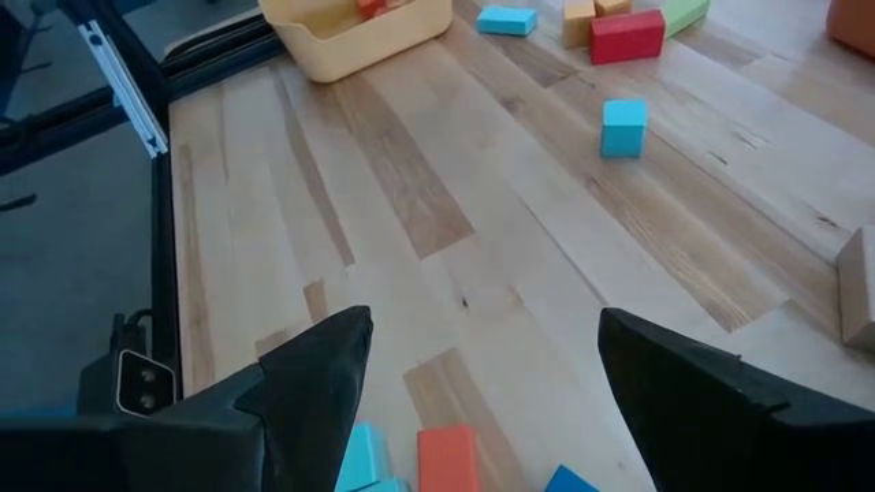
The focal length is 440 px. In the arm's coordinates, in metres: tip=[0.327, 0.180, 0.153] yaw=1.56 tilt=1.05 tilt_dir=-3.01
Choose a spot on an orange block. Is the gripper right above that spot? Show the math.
Orange block: pixel (445, 444)
Where the gripper would land: (540, 468)
Offset right in the picture ≈ -0.046 m
Offset up in the picture ≈ 0.011 m
Picture right, in the arm's axes = (cos(yaw), sin(yaw)) = (cos(1.56), sin(1.56)) = (0.011, 1.000)
Picture up, in the arm's axes = (-sin(yaw), cos(yaw)) = (-1.000, 0.011)
Move = offset right · picture right + offset up · picture up = -0.046 · (0.011, 1.000) + 0.011 · (-1.000, 0.011) = (-0.012, -0.046) m
New position = tip + move = (0.327, 0.180) + (-0.012, -0.046) = (0.315, 0.134) m
Distance to move = √((-0.012)² + (-0.046)²) = 0.048 m
Lined up (within 0.02 m)? 0.048 ≥ 0.02, so no
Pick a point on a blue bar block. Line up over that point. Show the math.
Blue bar block: pixel (624, 116)
Where the gripper would land: (540, 468)
Offset right in the picture ≈ 0.096 m
Offset up in the picture ≈ 0.231 m
Picture right, in the arm's axes = (cos(yaw), sin(yaw)) = (cos(1.56), sin(1.56)) = (0.011, 1.000)
Picture up, in the arm's axes = (-sin(yaw), cos(yaw)) = (-1.000, 0.011)
Move = offset right · picture right + offset up · picture up = 0.096 · (0.011, 1.000) + 0.231 · (-1.000, 0.011) = (-0.230, 0.099) m
New position = tip + move = (0.327, 0.180) + (-0.230, 0.099) = (0.097, 0.279) m
Distance to move = √((-0.230)² + 0.099²) = 0.250 m
Lined up already (within 0.02 m)? 0.250 ≥ 0.02, so no
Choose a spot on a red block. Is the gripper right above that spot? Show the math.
Red block: pixel (626, 34)
Where the gripper would land: (540, 468)
Offset right in the picture ≈ 0.127 m
Offset up in the picture ≈ 0.348 m
Picture right, in the arm's axes = (cos(yaw), sin(yaw)) = (cos(1.56), sin(1.56)) = (0.011, 1.000)
Picture up, in the arm's axes = (-sin(yaw), cos(yaw)) = (-1.000, 0.011)
Move = offset right · picture right + offset up · picture up = 0.127 · (0.011, 1.000) + 0.348 · (-1.000, 0.011) = (-0.347, 0.131) m
New position = tip + move = (0.327, 0.180) + (-0.347, 0.131) = (-0.020, 0.311) m
Distance to move = √((-0.347)² + 0.131²) = 0.371 m
Lined up (within 0.02 m)? 0.371 ≥ 0.02, so no
